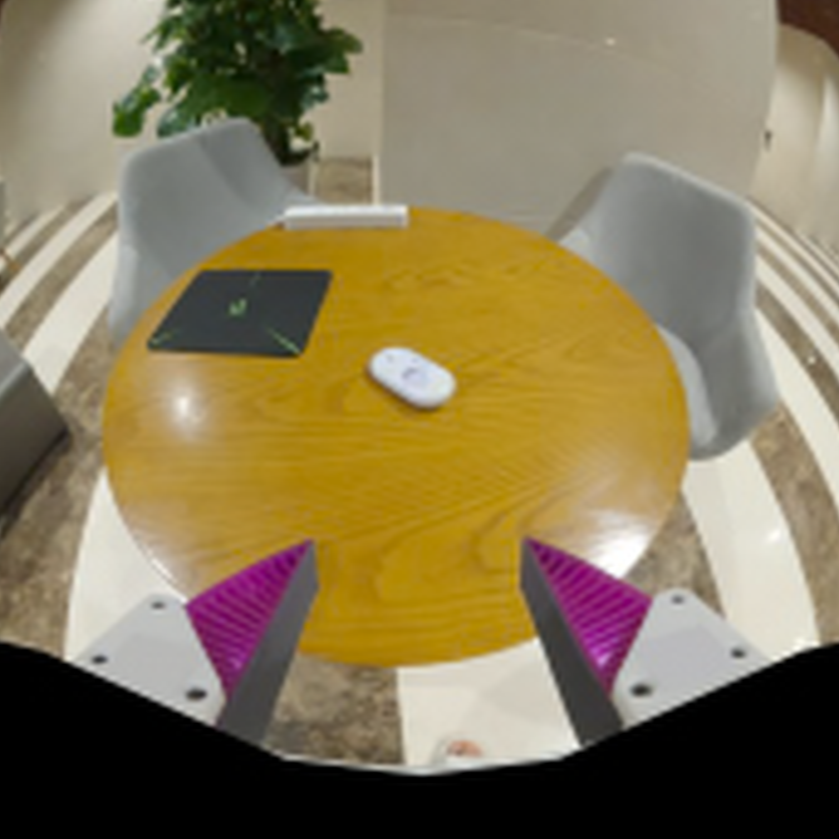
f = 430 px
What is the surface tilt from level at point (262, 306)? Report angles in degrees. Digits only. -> 1
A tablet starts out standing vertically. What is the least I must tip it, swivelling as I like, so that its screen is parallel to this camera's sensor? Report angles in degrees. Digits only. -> 51
